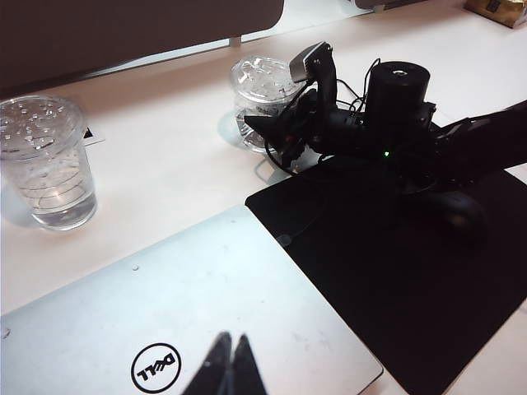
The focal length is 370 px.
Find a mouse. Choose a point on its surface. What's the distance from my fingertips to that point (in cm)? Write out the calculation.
Where the fingertips would meet: at (233, 348), depth ≈ 9.5 cm
Mouse: at (456, 214), depth ≈ 45.1 cm
Ahead = object depth - fingertip depth = 45.1 - 9.5 = 35.6 cm
Right of the fingertips ≈ 23.3 cm
Down from the fingertips ≈ -1.9 cm
Straight-line distance = sqrt(ahead^2 + right^2 + down^2) = sqrt(35.6^2 + 23.3^2 + (-1.9)^2) = 42.6 cm
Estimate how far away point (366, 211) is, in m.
0.47
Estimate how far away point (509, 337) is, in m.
0.38
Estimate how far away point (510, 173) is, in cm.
55.7
